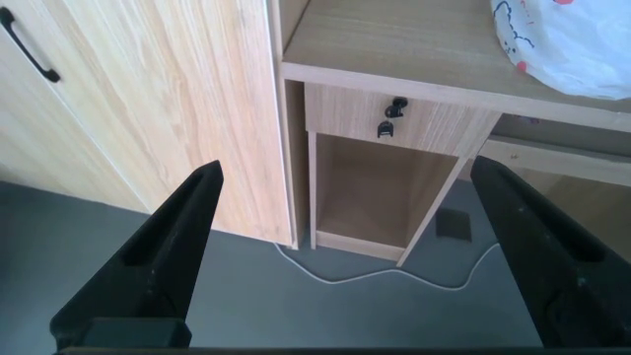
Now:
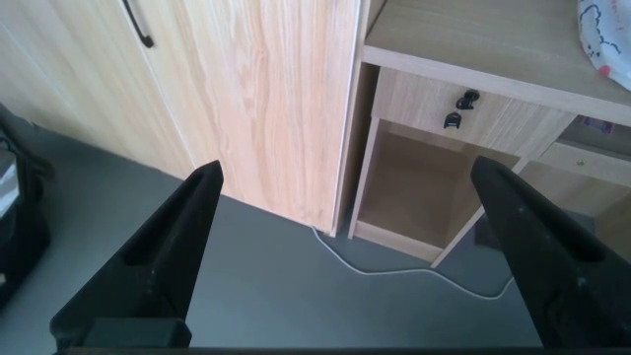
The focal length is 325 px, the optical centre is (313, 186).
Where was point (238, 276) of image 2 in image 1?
[200, 305]
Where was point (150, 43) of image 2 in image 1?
[55, 77]
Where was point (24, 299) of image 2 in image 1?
out of view
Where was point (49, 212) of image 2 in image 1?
out of view
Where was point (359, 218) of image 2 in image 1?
[318, 228]
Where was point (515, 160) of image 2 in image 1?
[454, 160]
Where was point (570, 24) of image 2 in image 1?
[488, 20]
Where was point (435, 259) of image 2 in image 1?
[399, 258]
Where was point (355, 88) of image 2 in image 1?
[283, 105]
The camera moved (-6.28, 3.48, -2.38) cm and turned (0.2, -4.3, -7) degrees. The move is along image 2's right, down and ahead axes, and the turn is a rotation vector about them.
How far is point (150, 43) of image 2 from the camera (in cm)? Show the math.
In image 1: (55, 77)
Lens distortion: small
With the camera's turn undone = (55, 77) rotated by (-0.2, 4.3, 7) degrees = (107, 56)
Shift in x = 107 - 150 = -43 px
Pixels from centre = 107 - 313 = -206 px
Depth = (focal length × move right - pixels from centre × move ahead) / shift = (325 × (-6.28) - (-206) × (-2.38)) / (-43) = (-2041 - 490.28) / (-43) = -2531.28 / (-43) = 58.9 cm
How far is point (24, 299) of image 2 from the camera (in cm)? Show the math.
In image 1: out of view, so can't triangulate
Depth ≈ 91.0 cm
